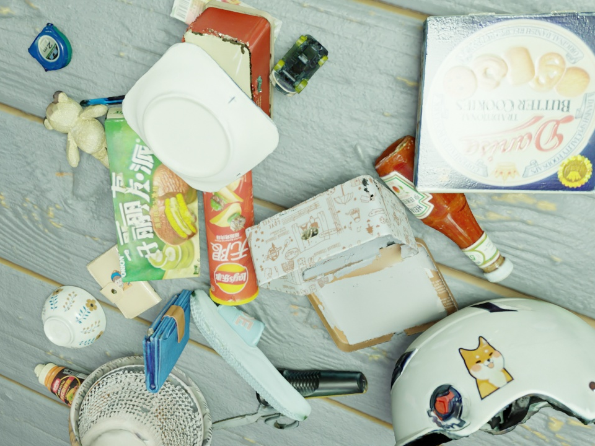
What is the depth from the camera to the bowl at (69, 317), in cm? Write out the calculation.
Edges: (41, 316), (105, 316)
True size across the line of sight ≈ 10.9 cm
Size in the image = 105 - 41 = 64 px
Focal length ≈ 570 px
Distance = focal length · true size / size in the image = 570 · 10.9 / 64 = 97.1 cm
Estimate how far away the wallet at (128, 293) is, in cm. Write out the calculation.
Edges: (97, 257), (145, 311)
True size across the line of sight ≈ 11.6 cm
Size in the image = √((145 - 97)² + (311 - 257)²) = 72 px
Distance = focal length · true size / size in the image = 570 · 11.6 / 72 = 91.8 cm
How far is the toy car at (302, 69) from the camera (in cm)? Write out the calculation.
Edges: (319, 42), (278, 89)
True size across the line of sight ≈ 7.2 cm
Size in the image = √((319 - 278)² + (89 - 42)²) = 62 px
Distance = focal length · true size / size in the image = 570 · 7.2 / 62 = 66.2 cm
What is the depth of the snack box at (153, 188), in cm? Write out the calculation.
Edges: (117, 106), (136, 281)
True size across the line of sight ≈ 24.1 cm
Size in the image = √((136 - 117)² + (281 - 106)²) = 176 px
Distance = focal length · true size / size in the image = 570 · 24.1 / 176 = 78.1 cm
